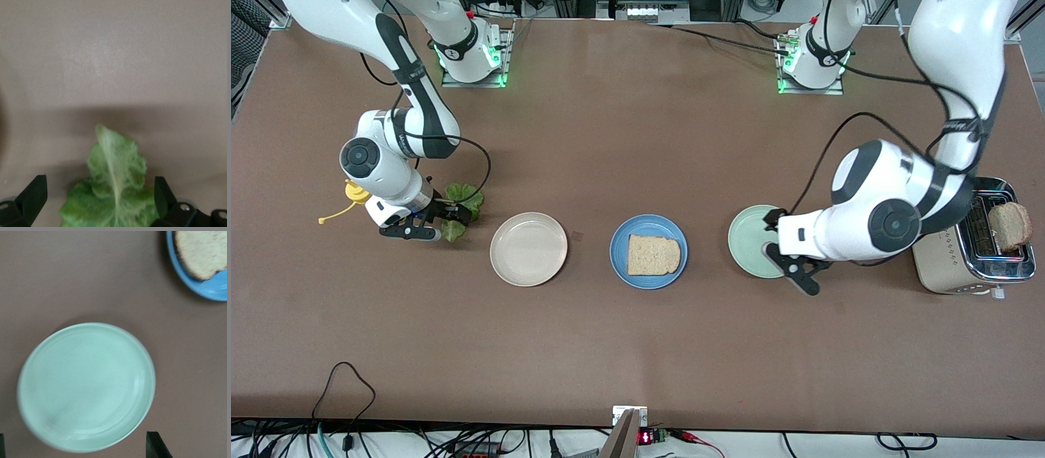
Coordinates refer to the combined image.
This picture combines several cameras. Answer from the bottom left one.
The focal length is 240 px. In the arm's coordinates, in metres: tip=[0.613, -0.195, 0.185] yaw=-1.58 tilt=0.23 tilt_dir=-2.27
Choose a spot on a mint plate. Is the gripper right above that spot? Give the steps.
Mint plate: at (86, 386)
Going straight down, the gripper lands at: (61, 360)
Offset right in the picture ≈ 0.035 m
Offset up in the picture ≈ -0.044 m
Picture right, in the arm's axes = (cos(yaw), sin(yaw)) = (cos(-1.58), sin(-1.58)) = (-0.009, -1.000)
Picture up, in the arm's axes = (-sin(yaw), cos(yaw)) = (1.000, -0.009)
Move = offset right · picture right + offset up · picture up = 0.035 · (-0.009, -1.000) + (-0.044) · (1.000, -0.009) = (-0.044, -0.035) m
New position = tip + move = (0.613, -0.195) + (-0.044, -0.035) = (0.569, -0.230) m
Length of the move = √((-0.044)² + (-0.035)²) = 0.056 m
Lined up (within 0.02 m)? 0.056 ≥ 0.02, so no
